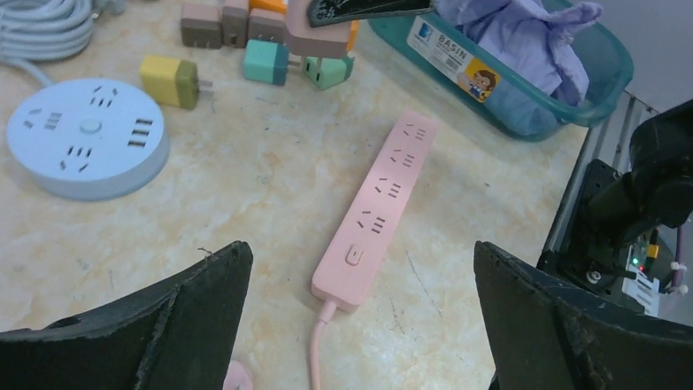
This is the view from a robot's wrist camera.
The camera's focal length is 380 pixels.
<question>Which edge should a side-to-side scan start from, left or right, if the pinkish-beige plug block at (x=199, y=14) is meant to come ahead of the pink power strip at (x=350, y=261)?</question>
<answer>left</answer>
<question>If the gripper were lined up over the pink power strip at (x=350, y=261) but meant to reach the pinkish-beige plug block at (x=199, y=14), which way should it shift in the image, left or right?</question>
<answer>left</answer>
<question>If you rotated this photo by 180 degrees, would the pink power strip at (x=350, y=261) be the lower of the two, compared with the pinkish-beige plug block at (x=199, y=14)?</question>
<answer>no</answer>
